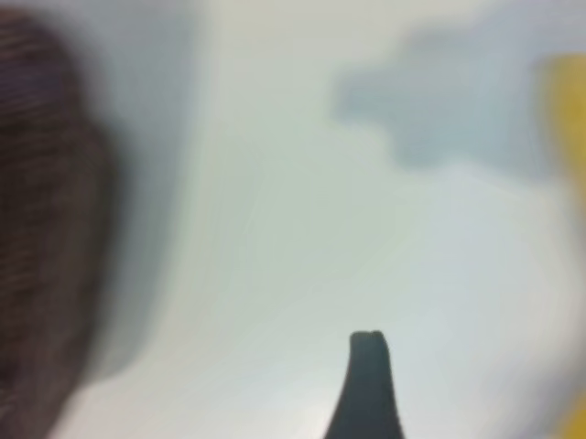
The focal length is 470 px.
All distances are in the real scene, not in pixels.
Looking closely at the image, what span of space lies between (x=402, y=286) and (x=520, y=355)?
7.2 centimetres

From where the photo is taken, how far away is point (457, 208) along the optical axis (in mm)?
273

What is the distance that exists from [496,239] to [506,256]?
1.1 centimetres

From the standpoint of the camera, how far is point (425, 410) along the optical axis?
265 mm

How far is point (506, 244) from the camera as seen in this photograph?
0.27 m

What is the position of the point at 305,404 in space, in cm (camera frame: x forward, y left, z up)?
(27.1, -0.5, -11.2)

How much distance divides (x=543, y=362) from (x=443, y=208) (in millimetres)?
98

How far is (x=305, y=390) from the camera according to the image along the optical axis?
27.2 centimetres

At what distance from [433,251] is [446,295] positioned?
0.086 feet

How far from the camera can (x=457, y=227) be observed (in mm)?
273

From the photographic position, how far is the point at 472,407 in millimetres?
262

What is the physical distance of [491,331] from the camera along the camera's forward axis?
26.4cm

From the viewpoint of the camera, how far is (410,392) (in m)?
0.27

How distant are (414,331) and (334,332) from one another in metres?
0.04

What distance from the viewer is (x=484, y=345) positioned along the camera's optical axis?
0.26 meters

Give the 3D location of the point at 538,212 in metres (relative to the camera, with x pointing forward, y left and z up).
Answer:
(0.263, -0.135, -0.002)

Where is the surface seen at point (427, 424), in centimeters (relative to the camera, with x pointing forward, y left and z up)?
(26.4, -7.3, -12.0)

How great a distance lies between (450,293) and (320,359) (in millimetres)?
84
